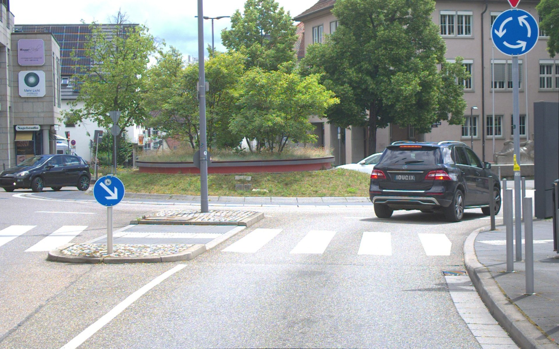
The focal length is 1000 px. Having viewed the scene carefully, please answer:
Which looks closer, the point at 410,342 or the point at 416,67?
the point at 410,342

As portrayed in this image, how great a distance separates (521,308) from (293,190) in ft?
70.5

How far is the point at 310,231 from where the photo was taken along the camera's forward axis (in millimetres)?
18862

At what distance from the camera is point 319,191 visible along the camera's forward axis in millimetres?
30675

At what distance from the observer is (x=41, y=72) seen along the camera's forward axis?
59717 mm

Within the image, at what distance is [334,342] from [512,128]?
62648 millimetres

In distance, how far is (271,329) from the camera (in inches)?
343

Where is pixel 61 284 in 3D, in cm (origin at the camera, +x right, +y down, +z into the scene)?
(-241, 126, 1113)

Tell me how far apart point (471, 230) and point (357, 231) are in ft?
7.70

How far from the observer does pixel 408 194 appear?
21.3 metres

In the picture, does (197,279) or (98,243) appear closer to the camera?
(197,279)

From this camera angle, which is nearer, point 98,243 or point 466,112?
point 98,243

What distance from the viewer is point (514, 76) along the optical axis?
224 ft

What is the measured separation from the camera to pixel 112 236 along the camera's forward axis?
17.0m

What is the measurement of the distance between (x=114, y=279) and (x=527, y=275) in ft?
15.5

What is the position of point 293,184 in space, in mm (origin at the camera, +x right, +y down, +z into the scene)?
(479, 424, 31001)

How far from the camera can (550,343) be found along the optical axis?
762cm

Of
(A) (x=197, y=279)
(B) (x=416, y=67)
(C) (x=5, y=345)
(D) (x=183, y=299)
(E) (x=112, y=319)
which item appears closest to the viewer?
(C) (x=5, y=345)

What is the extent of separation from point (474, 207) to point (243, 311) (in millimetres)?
13552

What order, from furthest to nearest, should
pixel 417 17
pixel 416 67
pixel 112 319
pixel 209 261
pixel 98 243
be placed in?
pixel 417 17
pixel 416 67
pixel 98 243
pixel 209 261
pixel 112 319

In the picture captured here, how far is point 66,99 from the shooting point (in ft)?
206

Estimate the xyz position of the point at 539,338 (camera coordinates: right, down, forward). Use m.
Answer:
(2.01, 1.28, 7.68)

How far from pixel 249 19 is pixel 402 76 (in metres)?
27.5
